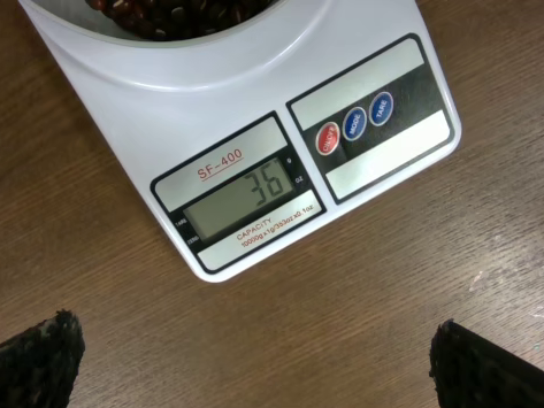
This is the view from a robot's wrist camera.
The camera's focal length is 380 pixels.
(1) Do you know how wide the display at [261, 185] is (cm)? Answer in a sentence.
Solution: The estimated width of the display at [261, 185] is 1.7 centimeters.
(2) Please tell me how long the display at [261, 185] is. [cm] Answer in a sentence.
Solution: The longest measurement of the display at [261, 185] is around 5.2 centimeters.
